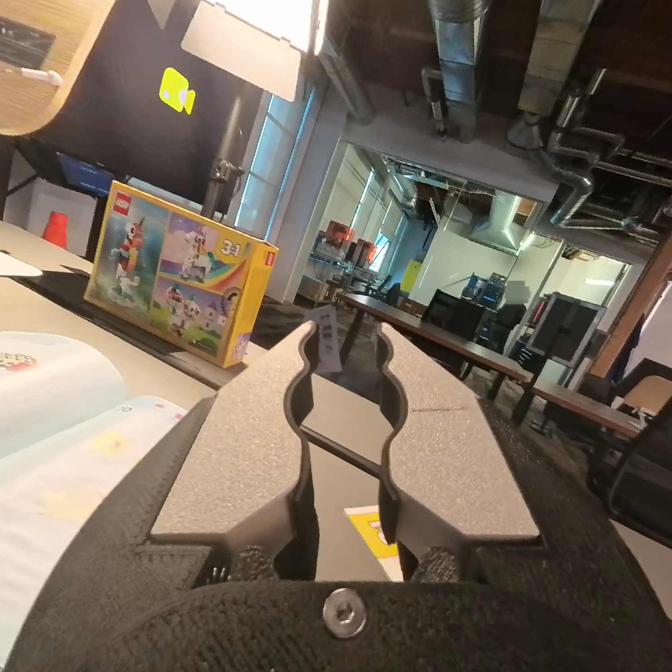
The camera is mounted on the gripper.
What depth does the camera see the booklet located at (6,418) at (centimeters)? 19.6cm
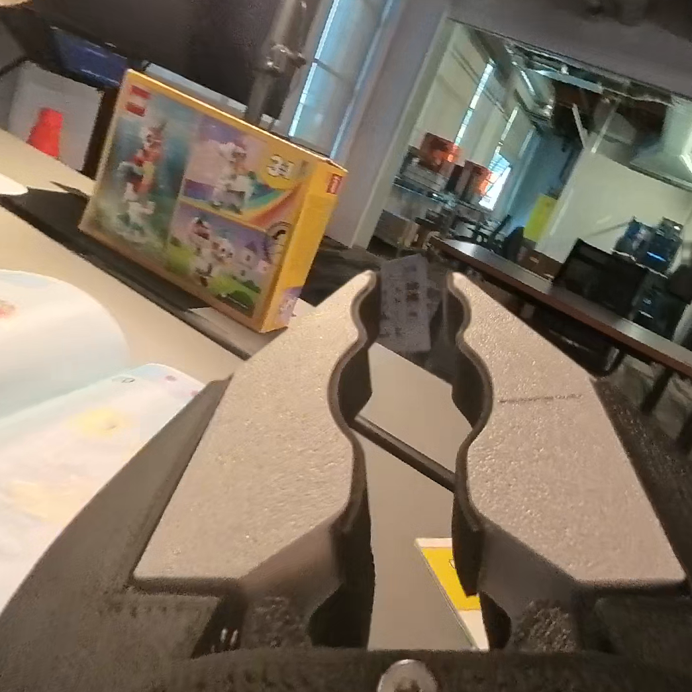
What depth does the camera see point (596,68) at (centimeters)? 420.8cm
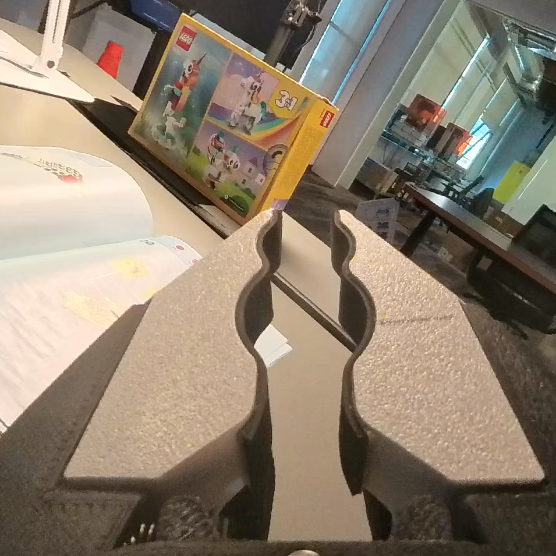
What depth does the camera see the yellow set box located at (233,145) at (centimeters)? 45.6cm
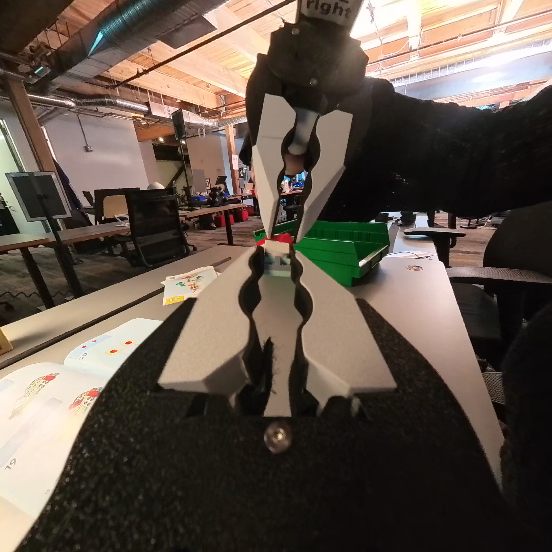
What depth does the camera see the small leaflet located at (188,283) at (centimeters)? 57.3cm
